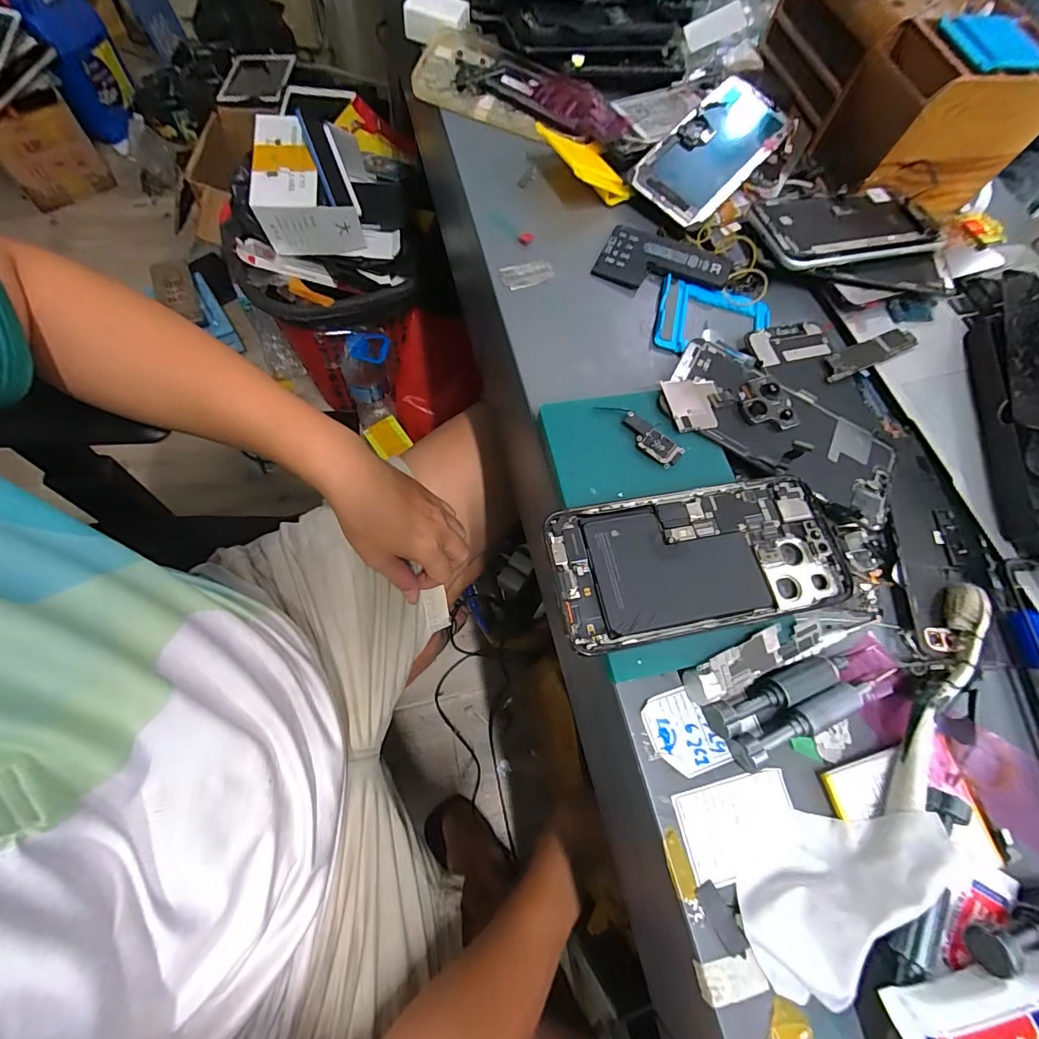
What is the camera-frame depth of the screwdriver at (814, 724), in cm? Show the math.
Edge pixels: (734, 759), (873, 685)
True span across the view: about 8.0 cm
Span in pixels = sqrt((873 - 734)^2 + (759 - 685)^2) = 157 px
Focal length: about 450 px
Depth = focal length * true span / span in pixels = 450 * 8.0 / 157 = 22.9 cm
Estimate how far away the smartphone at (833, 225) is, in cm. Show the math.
Edge pixels: (761, 238), (921, 214)
True span across the view: about 12.7 cm
Span in pixels = sqrt((921 - 761)^2 + (238 - 214)^2) = 162 px
Depth = focal length * true span / span in pixels = 450 * 12.7 / 162 = 35.3 cm
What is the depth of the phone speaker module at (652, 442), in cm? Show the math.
Edge pixels: (622, 418), (678, 460)
True span across the view: about 4.2 cm
Span in pixels = sqrt((678 - 622)^2 + (460 - 418)^2) = 70 px
Depth = focal length * true span / span in pixels = 450 * 4.2 / 70 = 27.0 cm
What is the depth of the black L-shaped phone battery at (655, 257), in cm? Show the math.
Edge pixels: (601, 249), (727, 283)
True span across the view: about 10.0 cm
Span in pixels = sqrt((727 - 601)^2 + (283 - 249)^2) = 131 px
Depth = focal length * true span / span in pixels = 450 * 10.0 / 131 = 34.4 cm
